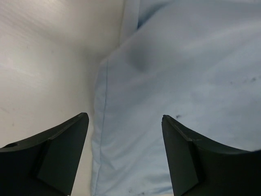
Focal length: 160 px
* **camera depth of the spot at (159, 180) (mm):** 378
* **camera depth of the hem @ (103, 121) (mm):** 235
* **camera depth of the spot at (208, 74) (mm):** 246
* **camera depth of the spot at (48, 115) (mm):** 208
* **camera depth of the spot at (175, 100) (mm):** 251
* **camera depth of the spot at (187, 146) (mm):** 81
